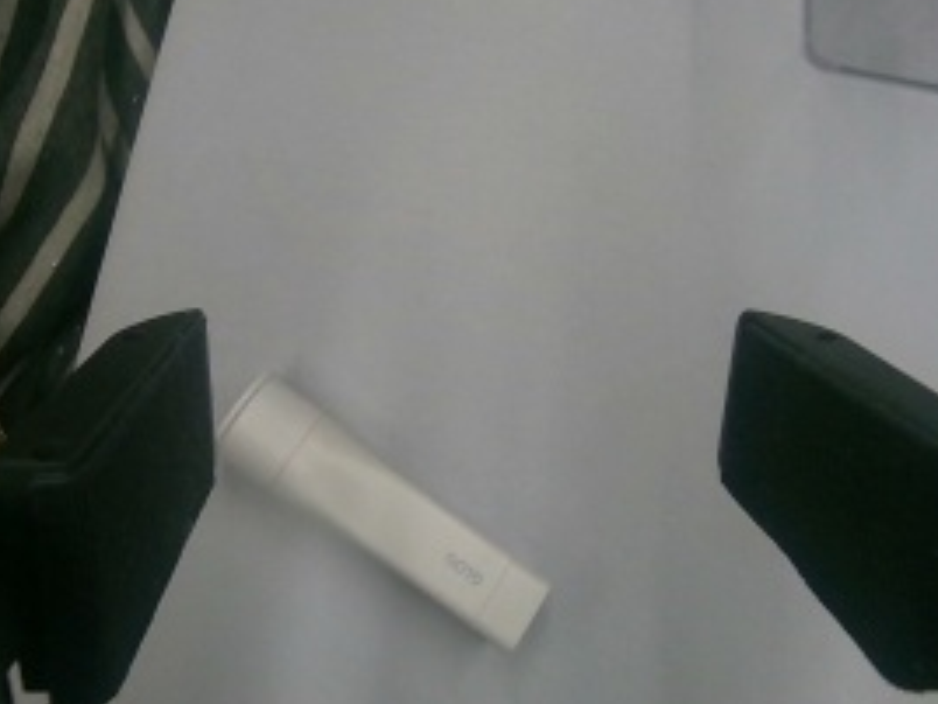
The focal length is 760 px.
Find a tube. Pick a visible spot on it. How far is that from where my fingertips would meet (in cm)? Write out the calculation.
Where the fingertips would meet: pixel (448, 352), depth ≈ 11.2 cm
Tube: pixel (383, 509), depth ≈ 18.2 cm
Ahead = object depth − fingertip depth = 18.2 − 11.2 = 7.0 cm
Right of the fingertips ≈ -1.0 cm
Down from the fingertips ≈ 4.2 cm
Straight-line distance = √(ahead² + right² + down²) = √(7.0² + (-1.0)² + 4.2²) = 8.2 cm
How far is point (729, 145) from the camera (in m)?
0.246
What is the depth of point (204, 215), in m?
0.219
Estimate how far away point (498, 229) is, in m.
0.229
